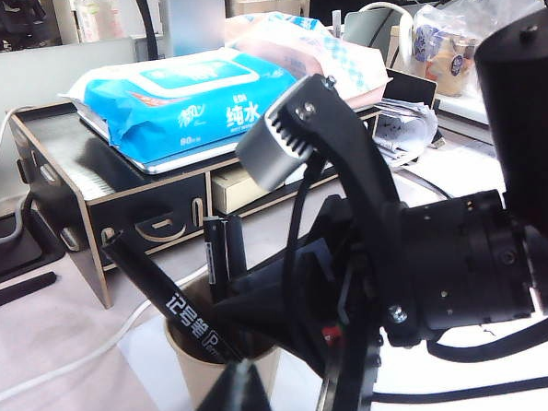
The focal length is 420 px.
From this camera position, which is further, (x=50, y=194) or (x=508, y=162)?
(x=50, y=194)

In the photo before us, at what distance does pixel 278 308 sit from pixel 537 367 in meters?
0.257

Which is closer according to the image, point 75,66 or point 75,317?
point 75,317

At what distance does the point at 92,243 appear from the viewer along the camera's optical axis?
330 mm

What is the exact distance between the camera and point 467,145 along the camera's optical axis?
0.690m

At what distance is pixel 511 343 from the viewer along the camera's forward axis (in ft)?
0.564

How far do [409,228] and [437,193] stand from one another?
41.6cm

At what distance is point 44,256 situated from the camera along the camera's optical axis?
42.6cm

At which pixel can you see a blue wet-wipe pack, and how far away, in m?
[189, 98], 0.358 m

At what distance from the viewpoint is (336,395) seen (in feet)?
0.471

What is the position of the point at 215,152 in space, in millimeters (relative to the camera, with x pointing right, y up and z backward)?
(-52, 47, -375)

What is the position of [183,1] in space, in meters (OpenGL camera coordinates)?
(-0.097, 0.220, -0.457)

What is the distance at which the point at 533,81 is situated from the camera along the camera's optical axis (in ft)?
0.404

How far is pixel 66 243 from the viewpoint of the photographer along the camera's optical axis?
1.265 feet

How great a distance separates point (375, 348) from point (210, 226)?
136mm

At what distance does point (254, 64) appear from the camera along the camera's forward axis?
1.454 ft

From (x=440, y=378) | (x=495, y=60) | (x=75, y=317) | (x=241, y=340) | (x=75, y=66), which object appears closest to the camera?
(x=495, y=60)

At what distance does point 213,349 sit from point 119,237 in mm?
84
